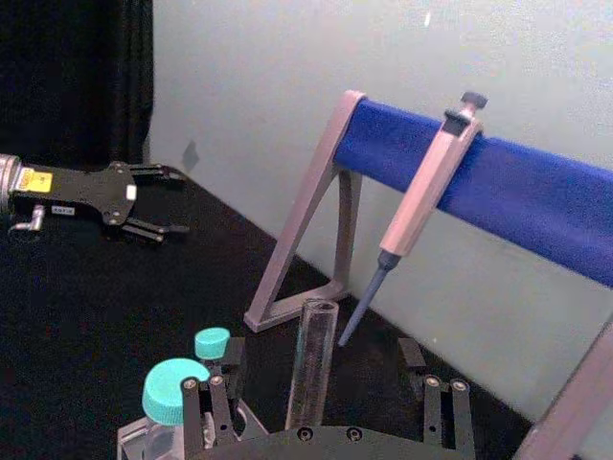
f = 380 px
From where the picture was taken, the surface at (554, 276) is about 37 cm away.
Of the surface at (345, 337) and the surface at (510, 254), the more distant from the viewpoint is the surface at (510, 254).
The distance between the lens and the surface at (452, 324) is 45 cm.
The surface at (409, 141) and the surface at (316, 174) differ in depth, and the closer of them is the surface at (409, 141).
